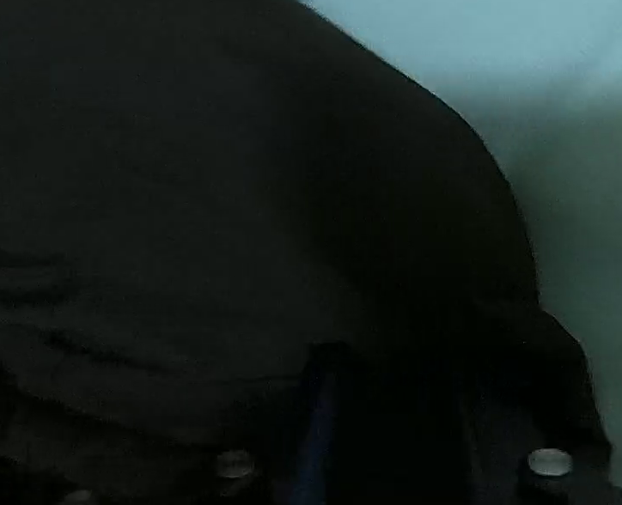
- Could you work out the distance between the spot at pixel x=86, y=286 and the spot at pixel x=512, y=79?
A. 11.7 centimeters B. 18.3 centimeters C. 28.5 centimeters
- A
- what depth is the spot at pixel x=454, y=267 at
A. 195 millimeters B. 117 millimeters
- B
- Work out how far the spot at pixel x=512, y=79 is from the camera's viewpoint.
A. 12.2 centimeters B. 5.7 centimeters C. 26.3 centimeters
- A
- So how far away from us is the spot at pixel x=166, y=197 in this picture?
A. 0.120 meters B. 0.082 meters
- A
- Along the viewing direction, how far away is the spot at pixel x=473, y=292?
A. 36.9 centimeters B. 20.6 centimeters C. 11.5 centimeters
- C
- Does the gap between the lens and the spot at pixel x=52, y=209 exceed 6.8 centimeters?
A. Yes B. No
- A
